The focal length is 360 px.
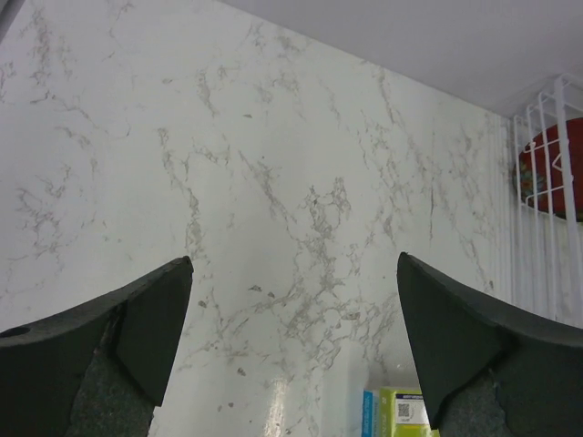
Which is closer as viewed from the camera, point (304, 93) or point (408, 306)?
point (408, 306)

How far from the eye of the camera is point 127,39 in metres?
0.45

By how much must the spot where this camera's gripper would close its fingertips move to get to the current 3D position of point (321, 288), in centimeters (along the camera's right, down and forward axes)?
(3.2, 6.6, 29.4)

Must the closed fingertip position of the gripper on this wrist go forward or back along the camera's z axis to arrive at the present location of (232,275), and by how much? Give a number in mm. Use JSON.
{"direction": "forward", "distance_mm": 264}

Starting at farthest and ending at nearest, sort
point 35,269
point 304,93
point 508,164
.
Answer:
point 508,164, point 304,93, point 35,269

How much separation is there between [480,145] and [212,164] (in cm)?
45.2

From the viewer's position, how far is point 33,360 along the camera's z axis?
0.06 m

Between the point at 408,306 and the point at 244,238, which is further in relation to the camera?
the point at 244,238

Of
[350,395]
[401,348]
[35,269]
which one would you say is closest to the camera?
[35,269]

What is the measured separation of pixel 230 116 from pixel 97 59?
17.2 cm

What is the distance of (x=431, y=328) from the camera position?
0.11 meters

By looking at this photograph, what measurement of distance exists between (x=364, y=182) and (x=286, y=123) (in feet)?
0.45

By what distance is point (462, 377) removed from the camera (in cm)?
9.0

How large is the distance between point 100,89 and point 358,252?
377 mm

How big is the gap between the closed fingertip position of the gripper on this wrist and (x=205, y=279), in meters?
0.28

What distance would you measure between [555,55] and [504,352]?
614mm

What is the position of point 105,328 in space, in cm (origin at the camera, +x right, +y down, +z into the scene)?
(-4.5, 2.5, 8.3)

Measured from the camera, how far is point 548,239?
596 mm

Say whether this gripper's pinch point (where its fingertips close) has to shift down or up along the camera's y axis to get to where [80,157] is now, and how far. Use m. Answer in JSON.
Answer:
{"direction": "up", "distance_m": 0.089}

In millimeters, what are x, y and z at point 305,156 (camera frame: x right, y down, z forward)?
(12, -87, 488)

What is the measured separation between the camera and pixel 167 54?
464 mm

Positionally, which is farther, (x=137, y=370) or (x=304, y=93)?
(x=304, y=93)

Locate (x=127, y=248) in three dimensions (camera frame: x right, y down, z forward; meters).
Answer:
(-0.184, 0.031, 0.385)

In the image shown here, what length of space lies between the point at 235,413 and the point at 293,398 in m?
0.07

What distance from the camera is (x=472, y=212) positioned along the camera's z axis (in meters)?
0.56

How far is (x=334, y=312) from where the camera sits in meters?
0.44

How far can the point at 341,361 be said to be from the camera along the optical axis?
426mm
